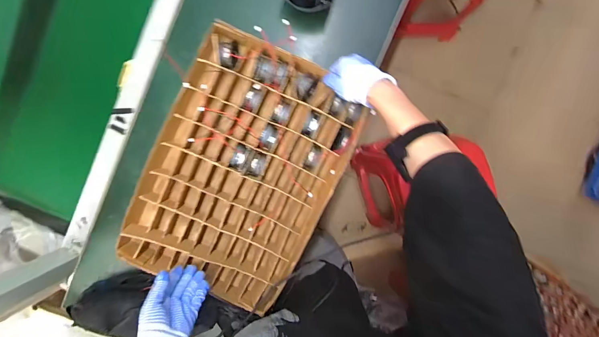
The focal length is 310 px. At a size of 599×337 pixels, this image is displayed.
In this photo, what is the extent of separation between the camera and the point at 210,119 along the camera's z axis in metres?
0.594

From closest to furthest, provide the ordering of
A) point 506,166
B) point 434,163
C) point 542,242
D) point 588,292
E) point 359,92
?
point 434,163 < point 359,92 < point 588,292 < point 542,242 < point 506,166

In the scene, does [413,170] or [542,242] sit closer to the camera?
[413,170]

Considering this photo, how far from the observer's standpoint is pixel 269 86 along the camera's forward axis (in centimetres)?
56.3

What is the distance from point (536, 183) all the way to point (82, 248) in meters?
1.781

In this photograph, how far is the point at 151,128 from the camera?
0.654 m

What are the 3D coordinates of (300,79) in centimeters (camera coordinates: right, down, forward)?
(0.2, -16.1, 56.7)

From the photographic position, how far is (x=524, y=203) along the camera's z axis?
5.089ft

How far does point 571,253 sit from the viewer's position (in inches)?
49.98

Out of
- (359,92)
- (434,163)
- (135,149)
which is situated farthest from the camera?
(135,149)

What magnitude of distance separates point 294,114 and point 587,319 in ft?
3.303

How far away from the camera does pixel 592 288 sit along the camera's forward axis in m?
1.233

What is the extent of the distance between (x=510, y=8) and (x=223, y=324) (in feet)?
5.892

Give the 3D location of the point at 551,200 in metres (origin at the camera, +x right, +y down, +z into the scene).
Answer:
(1.124, 0.144, 1.400)

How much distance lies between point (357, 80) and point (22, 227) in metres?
0.752

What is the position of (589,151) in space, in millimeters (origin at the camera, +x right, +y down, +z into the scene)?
(1272, -73, 1374)

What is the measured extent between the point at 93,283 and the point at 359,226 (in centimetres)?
102.3

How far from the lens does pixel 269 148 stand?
1.917 feet

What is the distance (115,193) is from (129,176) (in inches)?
1.72

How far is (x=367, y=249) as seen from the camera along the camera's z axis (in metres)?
1.377

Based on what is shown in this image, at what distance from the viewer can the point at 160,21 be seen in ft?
1.944

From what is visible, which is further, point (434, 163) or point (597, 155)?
point (597, 155)

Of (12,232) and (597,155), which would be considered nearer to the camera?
(12,232)
